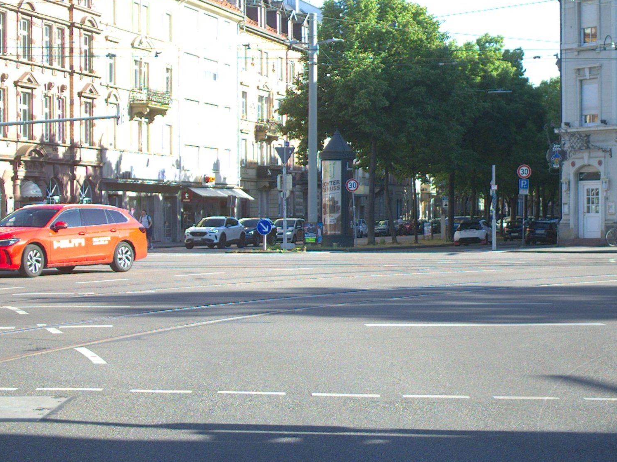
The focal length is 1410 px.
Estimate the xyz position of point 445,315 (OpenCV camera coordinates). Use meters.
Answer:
(1.80, 1.10, 18.57)

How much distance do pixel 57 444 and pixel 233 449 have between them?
108 centimetres

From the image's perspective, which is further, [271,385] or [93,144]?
[93,144]

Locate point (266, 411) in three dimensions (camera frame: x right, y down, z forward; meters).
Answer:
(-0.30, 1.27, 9.99)

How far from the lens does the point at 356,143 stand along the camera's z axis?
65.2 metres

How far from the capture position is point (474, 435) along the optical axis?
9.17 metres

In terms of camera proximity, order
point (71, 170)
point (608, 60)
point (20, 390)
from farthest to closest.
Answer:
1. point (71, 170)
2. point (608, 60)
3. point (20, 390)

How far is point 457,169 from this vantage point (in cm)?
7869

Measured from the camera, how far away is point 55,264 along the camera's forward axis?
28.2 metres

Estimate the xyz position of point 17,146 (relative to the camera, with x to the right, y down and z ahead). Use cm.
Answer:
(-1376, -395, 6683)

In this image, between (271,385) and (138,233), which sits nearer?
(271,385)

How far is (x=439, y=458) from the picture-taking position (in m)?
8.36

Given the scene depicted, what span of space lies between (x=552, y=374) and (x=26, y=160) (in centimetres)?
5746

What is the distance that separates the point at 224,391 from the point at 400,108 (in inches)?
2366

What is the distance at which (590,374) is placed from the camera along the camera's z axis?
12.5 meters

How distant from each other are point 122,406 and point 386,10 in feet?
195

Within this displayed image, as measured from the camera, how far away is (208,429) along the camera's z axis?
9.24 metres

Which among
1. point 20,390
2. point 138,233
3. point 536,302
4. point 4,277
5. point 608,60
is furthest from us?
point 608,60

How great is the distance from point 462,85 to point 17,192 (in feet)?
72.5

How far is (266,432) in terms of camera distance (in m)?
9.16

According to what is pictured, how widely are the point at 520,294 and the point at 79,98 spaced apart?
5335cm

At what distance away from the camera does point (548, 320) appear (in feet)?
58.7

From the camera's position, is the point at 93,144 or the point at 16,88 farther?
the point at 93,144
